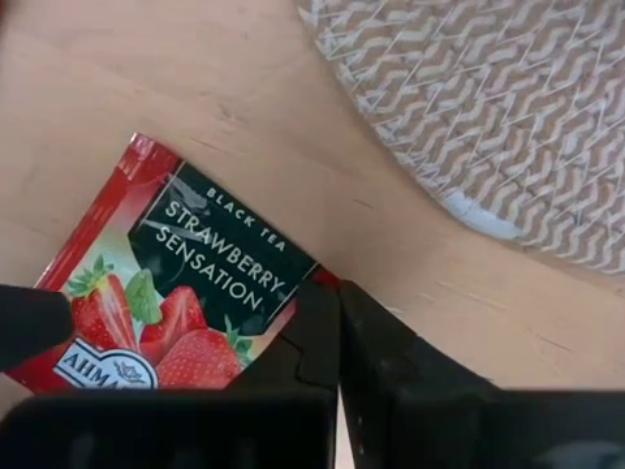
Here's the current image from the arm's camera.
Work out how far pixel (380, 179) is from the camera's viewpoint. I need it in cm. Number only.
10.0
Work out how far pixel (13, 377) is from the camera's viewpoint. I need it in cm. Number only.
11.3
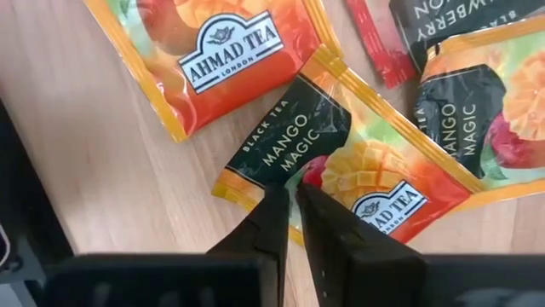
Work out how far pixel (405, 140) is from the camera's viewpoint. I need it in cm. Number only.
9.4
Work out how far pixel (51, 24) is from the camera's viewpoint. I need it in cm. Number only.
8.7
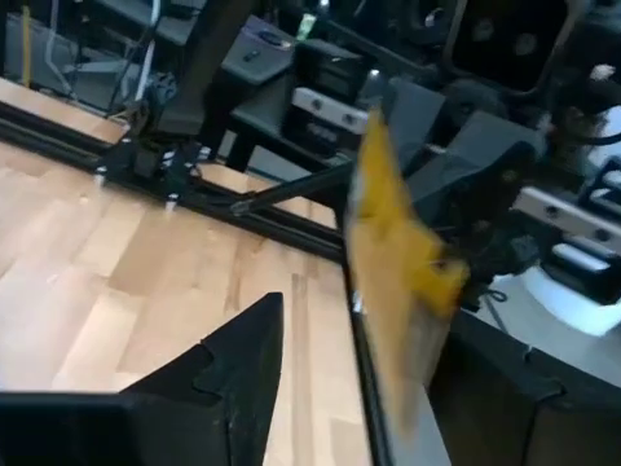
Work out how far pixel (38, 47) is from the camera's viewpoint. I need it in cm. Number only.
205.1
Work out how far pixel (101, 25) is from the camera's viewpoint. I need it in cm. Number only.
85.6
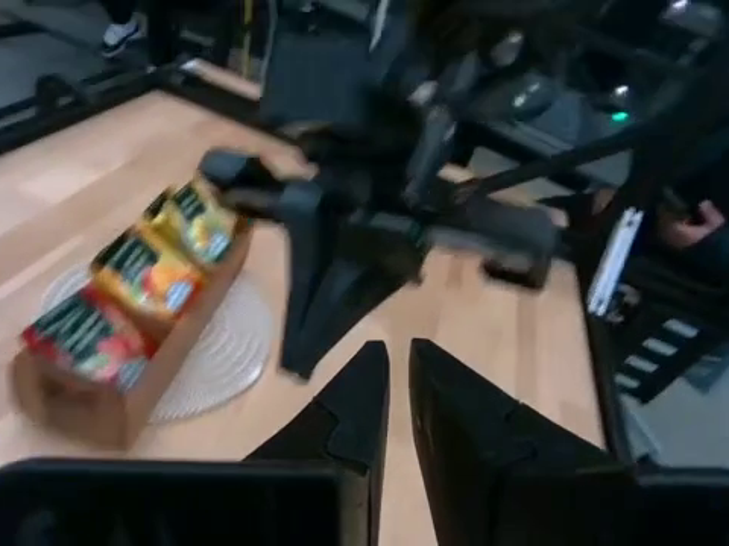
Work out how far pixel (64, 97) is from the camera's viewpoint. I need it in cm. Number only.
63.2
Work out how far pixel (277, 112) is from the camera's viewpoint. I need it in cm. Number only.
19.2
